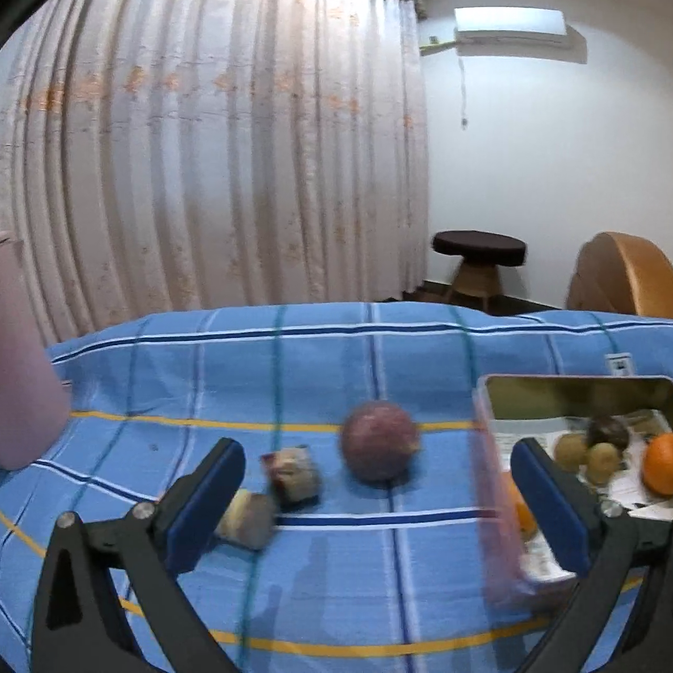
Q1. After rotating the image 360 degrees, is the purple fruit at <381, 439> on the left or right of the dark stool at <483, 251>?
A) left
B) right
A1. A

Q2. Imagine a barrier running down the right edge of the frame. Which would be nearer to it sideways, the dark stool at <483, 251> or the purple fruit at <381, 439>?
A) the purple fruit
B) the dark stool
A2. B

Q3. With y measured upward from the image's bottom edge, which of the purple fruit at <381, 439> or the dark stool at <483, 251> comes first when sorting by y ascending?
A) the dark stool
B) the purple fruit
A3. B

